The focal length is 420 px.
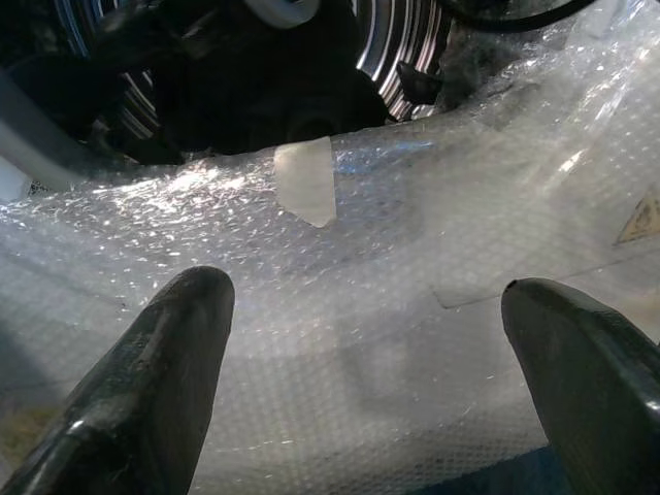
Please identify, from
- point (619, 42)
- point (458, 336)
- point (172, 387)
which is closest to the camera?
point (172, 387)

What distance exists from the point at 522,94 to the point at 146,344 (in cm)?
24.8

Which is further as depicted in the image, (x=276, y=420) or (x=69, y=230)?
(x=276, y=420)

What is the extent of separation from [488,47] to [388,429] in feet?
0.894

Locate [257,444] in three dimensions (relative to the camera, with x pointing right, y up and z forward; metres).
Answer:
(-0.054, -0.140, 0.298)

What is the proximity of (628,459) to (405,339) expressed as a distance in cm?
22.3

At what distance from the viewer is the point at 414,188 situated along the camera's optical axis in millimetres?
250

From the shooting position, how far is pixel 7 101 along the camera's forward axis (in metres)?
0.241

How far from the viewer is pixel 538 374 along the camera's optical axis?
0.285 feet

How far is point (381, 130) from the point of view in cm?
24.9

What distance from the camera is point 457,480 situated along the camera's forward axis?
0.358 m

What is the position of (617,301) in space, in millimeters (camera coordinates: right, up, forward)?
(201, -37, 294)

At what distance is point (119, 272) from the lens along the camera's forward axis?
0.241 m

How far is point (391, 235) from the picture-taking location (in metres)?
0.257

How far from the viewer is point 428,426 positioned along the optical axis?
12.54 inches

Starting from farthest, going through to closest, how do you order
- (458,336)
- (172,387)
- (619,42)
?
(458,336) > (619,42) > (172,387)

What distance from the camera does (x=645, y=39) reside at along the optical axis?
22.1 centimetres

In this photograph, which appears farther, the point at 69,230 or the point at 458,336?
the point at 458,336

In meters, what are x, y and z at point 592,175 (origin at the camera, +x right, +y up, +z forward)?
(0.158, 0.045, 0.252)

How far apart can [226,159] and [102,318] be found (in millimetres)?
120

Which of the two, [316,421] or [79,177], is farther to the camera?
[316,421]

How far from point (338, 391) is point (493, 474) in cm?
18.8

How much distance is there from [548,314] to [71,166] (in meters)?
0.262
